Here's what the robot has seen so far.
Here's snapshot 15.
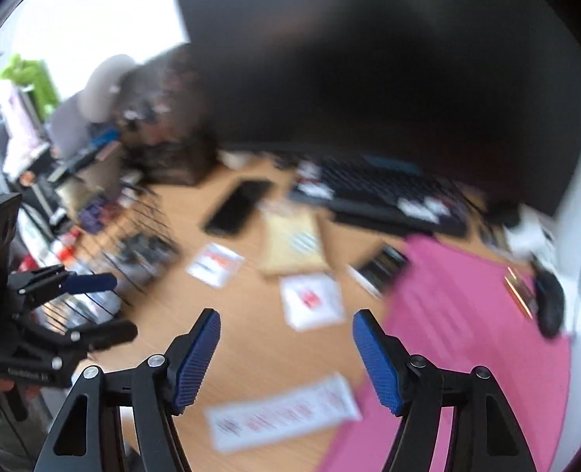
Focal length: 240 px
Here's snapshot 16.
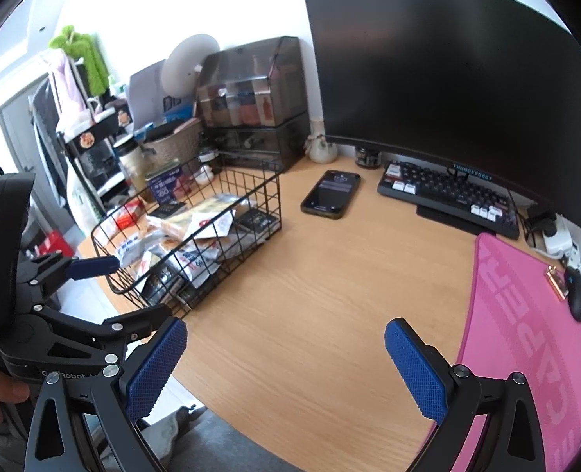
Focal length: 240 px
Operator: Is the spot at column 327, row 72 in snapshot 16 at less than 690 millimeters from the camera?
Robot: Yes
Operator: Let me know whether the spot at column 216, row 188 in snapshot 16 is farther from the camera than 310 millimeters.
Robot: Yes
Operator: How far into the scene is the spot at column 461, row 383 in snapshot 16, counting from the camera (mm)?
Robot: 54 millimeters
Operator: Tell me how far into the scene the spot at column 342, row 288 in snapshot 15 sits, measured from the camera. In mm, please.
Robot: 289 millimeters
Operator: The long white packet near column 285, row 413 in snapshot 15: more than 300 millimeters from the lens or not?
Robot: No
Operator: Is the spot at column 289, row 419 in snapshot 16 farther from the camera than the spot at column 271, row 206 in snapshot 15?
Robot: No
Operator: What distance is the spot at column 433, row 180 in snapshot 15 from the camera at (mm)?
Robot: 362 millimeters
